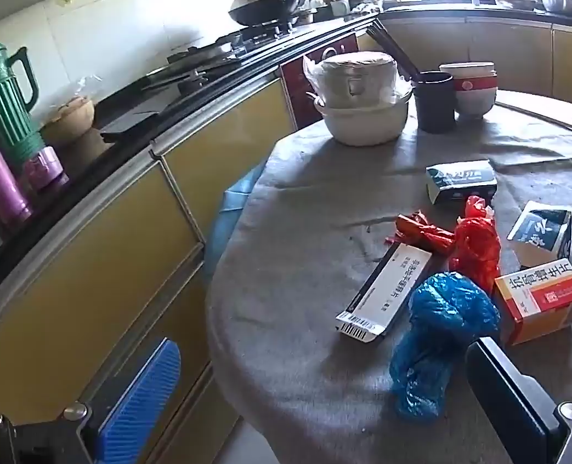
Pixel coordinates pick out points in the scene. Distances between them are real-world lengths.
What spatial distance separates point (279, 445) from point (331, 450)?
4.7 cm

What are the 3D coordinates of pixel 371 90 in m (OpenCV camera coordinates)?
(0.139, -0.240, 0.517)

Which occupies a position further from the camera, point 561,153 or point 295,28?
point 295,28

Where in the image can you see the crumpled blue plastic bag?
(436, 333)

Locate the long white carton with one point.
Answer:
(384,295)

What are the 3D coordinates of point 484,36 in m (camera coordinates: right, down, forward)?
(0.894, -0.935, 1.175)

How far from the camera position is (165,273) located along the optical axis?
58.7 centimetres

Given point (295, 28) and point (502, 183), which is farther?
point (295, 28)

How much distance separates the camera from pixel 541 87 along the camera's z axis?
44.97 inches

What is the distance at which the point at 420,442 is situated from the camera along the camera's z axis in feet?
0.66

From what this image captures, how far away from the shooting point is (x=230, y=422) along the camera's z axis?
0.77m

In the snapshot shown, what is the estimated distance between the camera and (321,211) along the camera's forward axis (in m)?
0.46

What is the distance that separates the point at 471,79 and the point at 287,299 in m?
0.51

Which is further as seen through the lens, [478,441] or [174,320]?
[174,320]

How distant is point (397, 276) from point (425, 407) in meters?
0.15

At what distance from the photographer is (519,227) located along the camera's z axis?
0.938 feet

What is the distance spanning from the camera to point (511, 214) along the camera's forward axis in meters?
0.35

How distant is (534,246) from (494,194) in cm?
12.5

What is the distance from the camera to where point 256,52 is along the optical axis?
79.5 cm

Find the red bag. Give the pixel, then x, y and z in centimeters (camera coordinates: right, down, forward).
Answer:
[475, 245], at (17.1, 1.2, 27.1)
